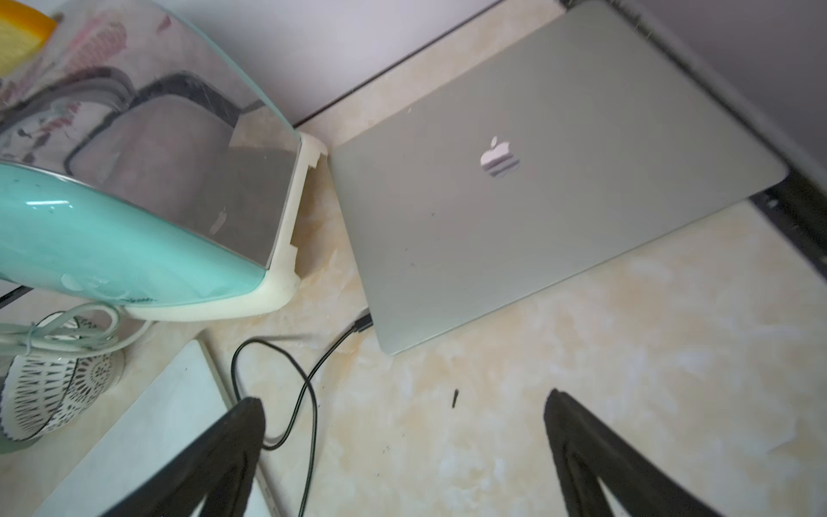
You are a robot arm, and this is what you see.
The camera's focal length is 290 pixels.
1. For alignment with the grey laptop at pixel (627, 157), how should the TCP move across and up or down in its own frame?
right 18.0 centimetres and up 4.7 centimetres
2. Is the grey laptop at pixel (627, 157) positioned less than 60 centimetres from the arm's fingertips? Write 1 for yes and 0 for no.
1
